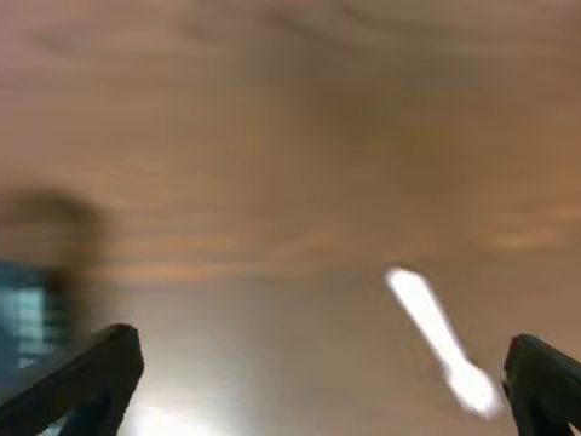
point (119,394) observed depth ... 3.6 in
range point (119,394) to point (494,58) ... 18.8 in
point (304,72) camera range ... 15.8 in
point (64,153) depth ... 14.7 in
real distance point (285,39) to point (304,72) ... 1.6 in
point-to-point distance point (239,59)–point (312,414) ... 13.8 in
